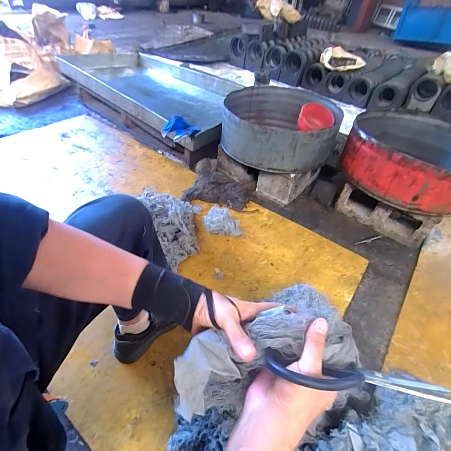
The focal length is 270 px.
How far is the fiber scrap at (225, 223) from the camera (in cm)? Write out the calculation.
Opposite edges: (203, 221), (239, 221)
Physical span ≈ 15.5 cm
Span in the image = 239 - 203 = 36 px
Distance from the camera = focal length * physical span / span in the image = 270 * 15.5 / 36 = 116.2 cm
